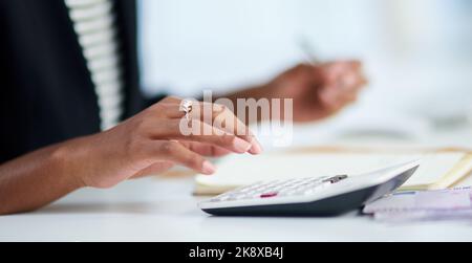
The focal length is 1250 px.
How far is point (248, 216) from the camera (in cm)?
100.7
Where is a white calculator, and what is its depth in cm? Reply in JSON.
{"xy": [310, 195], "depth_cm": 96.6}
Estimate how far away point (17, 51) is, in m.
1.435
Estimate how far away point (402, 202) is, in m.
0.979
